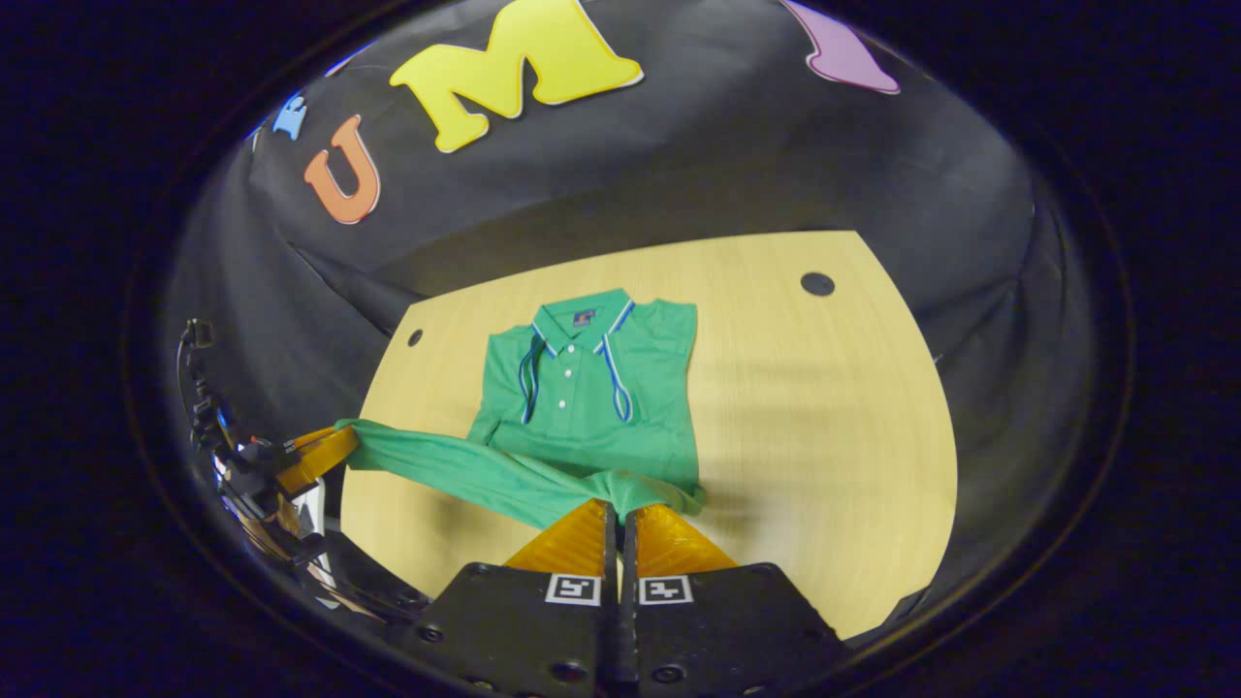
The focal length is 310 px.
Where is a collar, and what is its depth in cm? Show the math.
Pixel: (609, 303)
Endpoints: (539, 335), (627, 316)
Apparent size = √((627 − 539)² + (335 − 316)²) = 90 px
Real size ≈ 14.7 cm
Depth = focal length × real size ÷ apparent size = 310 × 14.7 ÷ 90 = 50.6 cm
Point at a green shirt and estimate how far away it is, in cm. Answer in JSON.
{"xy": [584, 410], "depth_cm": 39.3}
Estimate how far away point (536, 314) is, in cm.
51.9
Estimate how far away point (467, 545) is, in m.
0.317
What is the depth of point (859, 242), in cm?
41.6
